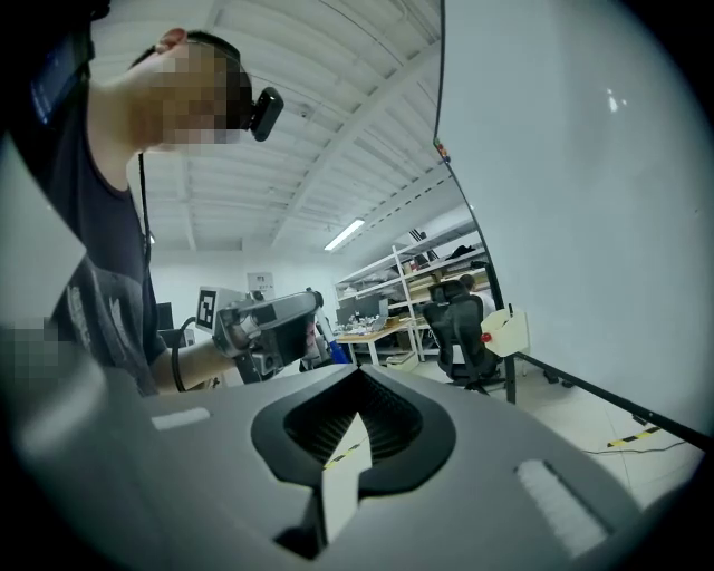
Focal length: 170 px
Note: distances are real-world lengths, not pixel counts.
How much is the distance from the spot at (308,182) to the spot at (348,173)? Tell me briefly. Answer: Close to 0.57 m.
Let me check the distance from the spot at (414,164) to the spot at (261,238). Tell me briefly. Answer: roughly 3.04 m
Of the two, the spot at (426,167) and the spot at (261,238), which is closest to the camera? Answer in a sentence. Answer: The closer one is the spot at (426,167).
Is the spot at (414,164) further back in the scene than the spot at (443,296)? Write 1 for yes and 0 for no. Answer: 1
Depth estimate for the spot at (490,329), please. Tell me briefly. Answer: Depth: 0.42 m.
